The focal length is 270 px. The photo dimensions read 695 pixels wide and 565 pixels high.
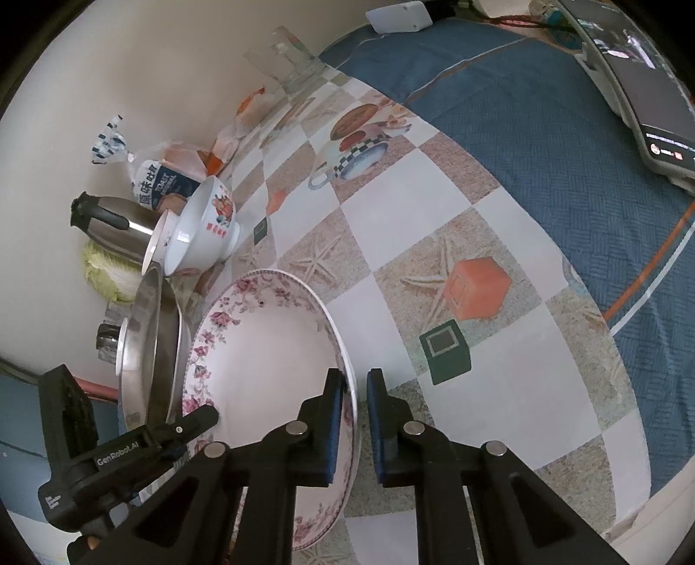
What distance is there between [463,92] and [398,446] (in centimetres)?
22.4

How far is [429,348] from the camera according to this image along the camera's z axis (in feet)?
0.38

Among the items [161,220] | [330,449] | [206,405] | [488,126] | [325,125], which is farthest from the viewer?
[161,220]

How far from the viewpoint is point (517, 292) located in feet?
0.32

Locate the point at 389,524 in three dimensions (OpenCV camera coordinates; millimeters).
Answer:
(19, 110, 100)

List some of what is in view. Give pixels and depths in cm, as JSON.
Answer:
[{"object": "worktop", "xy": [435, 244], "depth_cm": 12.8}]

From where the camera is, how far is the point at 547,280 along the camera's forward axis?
0.297 ft

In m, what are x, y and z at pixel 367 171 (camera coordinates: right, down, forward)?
(0.011, -0.095, 0.171)

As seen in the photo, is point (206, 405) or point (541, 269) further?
point (206, 405)

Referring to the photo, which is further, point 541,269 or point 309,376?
point 309,376

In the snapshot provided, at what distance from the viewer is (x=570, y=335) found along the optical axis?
8.0 cm

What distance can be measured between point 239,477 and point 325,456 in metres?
0.03

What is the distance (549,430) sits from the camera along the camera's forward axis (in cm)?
7.5

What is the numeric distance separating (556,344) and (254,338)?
182mm

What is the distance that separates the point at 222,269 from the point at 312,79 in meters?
0.34

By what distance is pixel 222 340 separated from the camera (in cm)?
19.7

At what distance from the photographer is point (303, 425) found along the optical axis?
7.9 centimetres

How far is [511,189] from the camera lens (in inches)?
4.27
